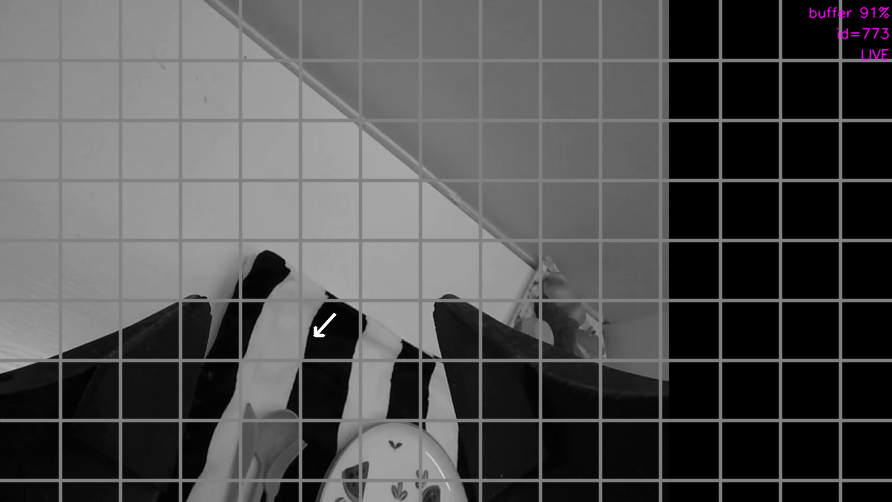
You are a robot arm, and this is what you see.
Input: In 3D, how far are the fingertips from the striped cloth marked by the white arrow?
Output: 25.9 centimetres.
